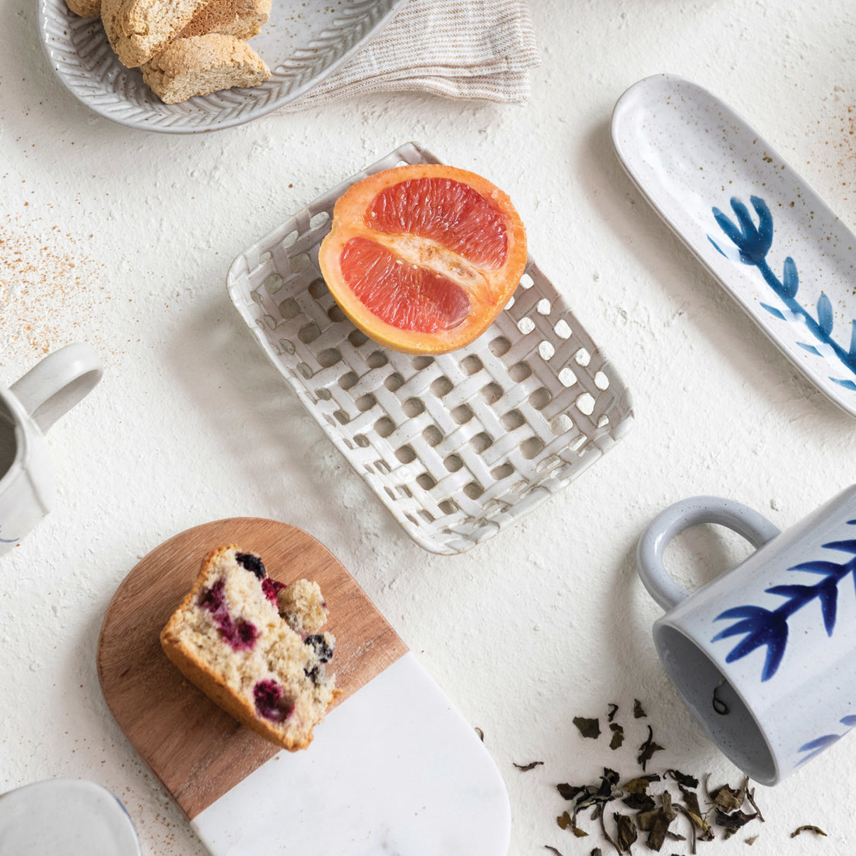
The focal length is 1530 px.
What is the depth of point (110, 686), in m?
0.709
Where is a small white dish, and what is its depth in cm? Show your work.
Location: (442, 401)
Endpoints: (229, 271), (581, 472)
Size in the image = sqrt((581 - 229)^2 + (472 - 271)^2) = 405 px
True size: about 20.2 cm
Distance = focal length * true size / size in the image = 1530 * 20.2 / 405 = 76.3 cm
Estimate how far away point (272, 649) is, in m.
0.695
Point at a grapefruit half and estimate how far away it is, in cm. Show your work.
Location: (422, 257)
Endpoints: (322, 272), (524, 242)
Size in the image = sqrt((524 - 322)^2 + (272 - 242)^2) = 204 px
True size: about 9.9 cm
Distance = focal length * true size / size in the image = 1530 * 9.9 / 204 = 74.2 cm
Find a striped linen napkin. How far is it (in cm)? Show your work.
Location: (444, 47)
Endpoints: (280, 109), (529, 22)
Size in the image = sqrt((529 - 280)^2 + (109 - 22)^2) = 264 px
True size: about 13.9 cm
Distance = focal length * true size / size in the image = 1530 * 13.9 / 264 = 80.6 cm
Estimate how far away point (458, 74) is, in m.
0.805
